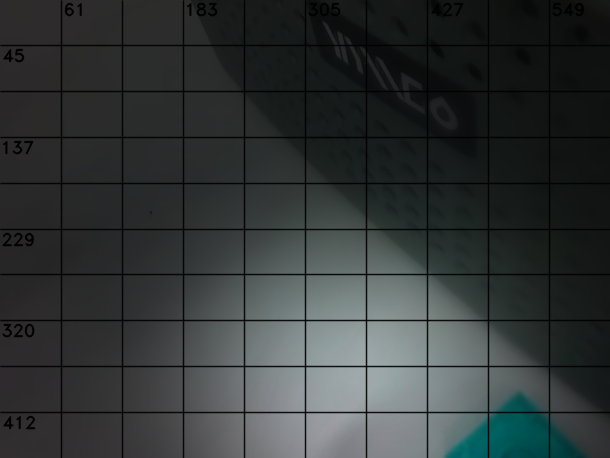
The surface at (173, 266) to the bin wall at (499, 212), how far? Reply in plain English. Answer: roughly 14.7 cm
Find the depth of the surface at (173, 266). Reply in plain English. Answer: 26.5 cm from the camera.
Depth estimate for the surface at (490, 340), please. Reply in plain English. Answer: I'd estimate 22.3 cm.
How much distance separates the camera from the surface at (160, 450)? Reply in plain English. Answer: I'd say 22.8 cm.
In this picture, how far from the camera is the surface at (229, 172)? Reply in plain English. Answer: Estimated at 28.3 cm.
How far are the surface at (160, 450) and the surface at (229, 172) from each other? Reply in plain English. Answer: Straight line: 11.5 cm.
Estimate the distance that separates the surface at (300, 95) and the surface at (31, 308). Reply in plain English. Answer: Roughly 14.1 cm.
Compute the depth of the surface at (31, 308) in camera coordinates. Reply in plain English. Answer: The depth is 26.9 cm.
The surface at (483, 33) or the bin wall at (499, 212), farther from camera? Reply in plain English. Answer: The bin wall at (499, 212), I'd say.
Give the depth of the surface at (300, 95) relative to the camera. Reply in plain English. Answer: Estimated at 21.8 cm.
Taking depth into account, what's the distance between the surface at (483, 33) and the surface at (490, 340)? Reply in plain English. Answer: I get 13.1 cm.
